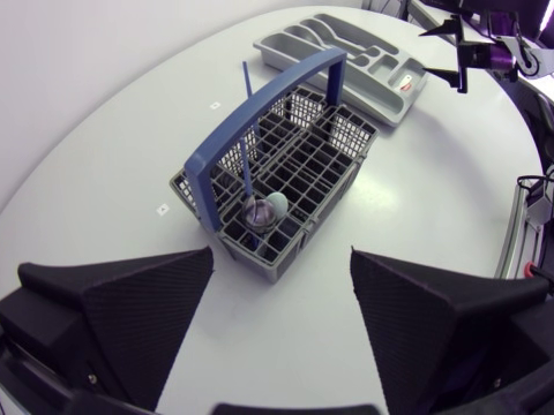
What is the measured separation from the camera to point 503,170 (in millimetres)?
421

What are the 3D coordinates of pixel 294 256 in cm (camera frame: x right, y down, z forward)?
(2.2, 6.1, 31.8)

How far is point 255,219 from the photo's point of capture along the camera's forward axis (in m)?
0.231

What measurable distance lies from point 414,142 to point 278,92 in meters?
0.369

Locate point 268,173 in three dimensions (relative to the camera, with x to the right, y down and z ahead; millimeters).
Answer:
(-9, -36, 273)

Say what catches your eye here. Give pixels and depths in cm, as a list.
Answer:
- basket (296,161): 27.9 cm

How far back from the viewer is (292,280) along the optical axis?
0.342 metres

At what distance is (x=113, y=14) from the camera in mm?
373

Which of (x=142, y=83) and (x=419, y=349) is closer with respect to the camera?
(x=419, y=349)

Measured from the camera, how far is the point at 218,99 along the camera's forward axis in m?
0.491

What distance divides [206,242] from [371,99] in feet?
1.397

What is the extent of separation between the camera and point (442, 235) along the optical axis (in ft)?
1.194

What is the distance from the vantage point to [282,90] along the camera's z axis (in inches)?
7.56

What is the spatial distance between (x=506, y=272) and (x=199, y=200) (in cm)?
45.8

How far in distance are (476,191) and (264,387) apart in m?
0.490

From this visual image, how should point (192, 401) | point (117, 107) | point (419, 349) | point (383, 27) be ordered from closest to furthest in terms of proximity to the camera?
point (419, 349)
point (192, 401)
point (117, 107)
point (383, 27)

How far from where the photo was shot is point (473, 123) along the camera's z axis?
478 mm

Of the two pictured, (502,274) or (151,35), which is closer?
(502,274)
